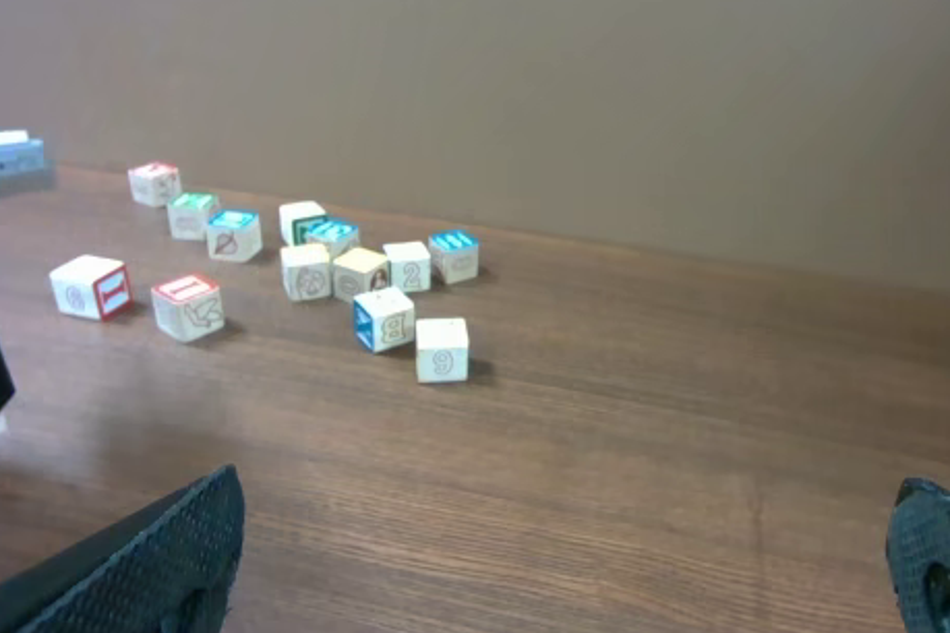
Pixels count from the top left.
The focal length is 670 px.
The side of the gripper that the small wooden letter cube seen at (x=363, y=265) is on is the left.
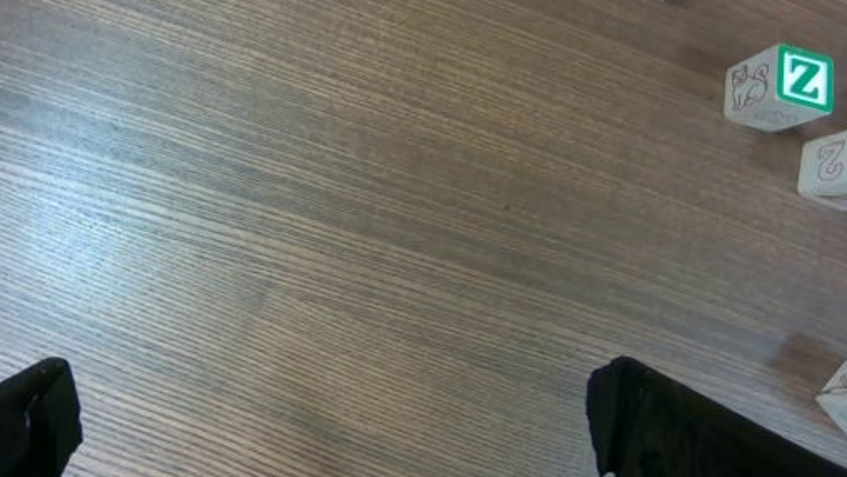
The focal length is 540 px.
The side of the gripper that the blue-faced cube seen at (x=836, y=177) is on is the right.
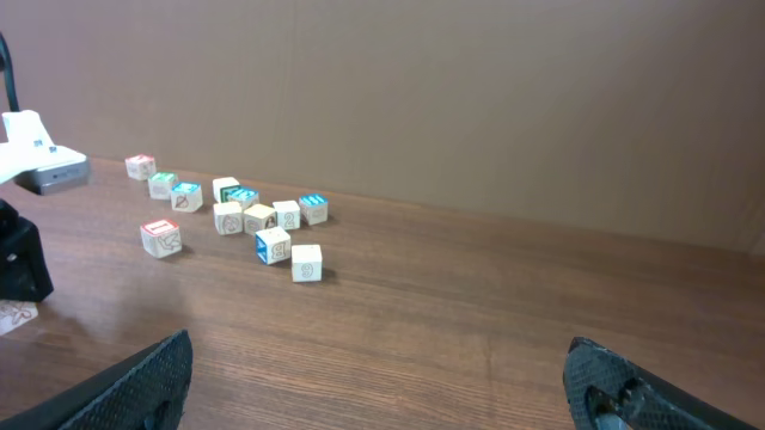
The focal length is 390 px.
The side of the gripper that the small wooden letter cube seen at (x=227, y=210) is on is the left.
